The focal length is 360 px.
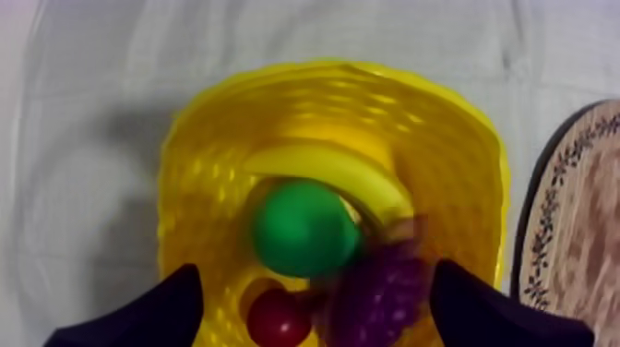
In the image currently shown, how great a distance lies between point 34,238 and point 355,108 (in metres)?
0.362

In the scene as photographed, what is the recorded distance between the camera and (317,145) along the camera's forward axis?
0.861ft

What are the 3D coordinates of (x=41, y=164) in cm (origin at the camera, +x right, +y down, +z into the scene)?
(-29.0, -1.3, 30.5)

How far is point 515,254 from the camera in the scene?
0.920 feet

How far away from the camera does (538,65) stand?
0.283 metres

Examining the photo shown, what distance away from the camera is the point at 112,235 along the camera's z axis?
0.301 meters

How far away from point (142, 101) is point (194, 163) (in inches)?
5.23

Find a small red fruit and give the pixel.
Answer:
(276, 318)

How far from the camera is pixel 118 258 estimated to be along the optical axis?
0.301 meters

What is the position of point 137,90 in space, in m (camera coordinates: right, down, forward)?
(-0.162, -0.081, 0.301)

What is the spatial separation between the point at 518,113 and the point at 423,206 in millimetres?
138

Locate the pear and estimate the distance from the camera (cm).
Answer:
(303,229), 25.0 cm

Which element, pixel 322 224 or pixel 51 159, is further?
pixel 51 159

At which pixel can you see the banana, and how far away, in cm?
[341, 173], 26.1 cm

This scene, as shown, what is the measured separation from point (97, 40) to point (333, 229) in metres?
0.303

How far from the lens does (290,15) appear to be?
293 mm

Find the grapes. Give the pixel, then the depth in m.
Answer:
[380, 293], 0.222 m

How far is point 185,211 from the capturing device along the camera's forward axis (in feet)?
0.693

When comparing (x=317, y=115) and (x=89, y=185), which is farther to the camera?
(x=89, y=185)

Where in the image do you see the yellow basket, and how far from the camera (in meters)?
(460, 157), 0.207 meters

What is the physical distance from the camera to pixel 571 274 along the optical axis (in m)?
0.273

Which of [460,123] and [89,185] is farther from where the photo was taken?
[89,185]
